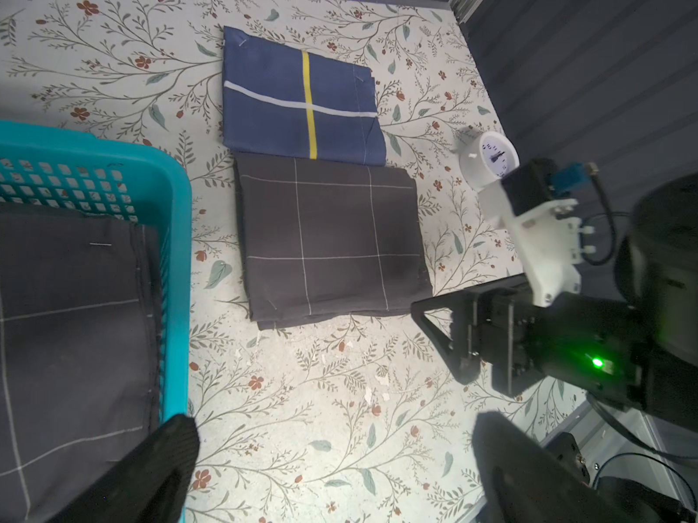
the teal basket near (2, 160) left/right from fingers (centimetres) ... 22 left
tool tip to the teal basket along axis (centimetres) ... 14
Gripper-view vertical move to the teal basket ... up
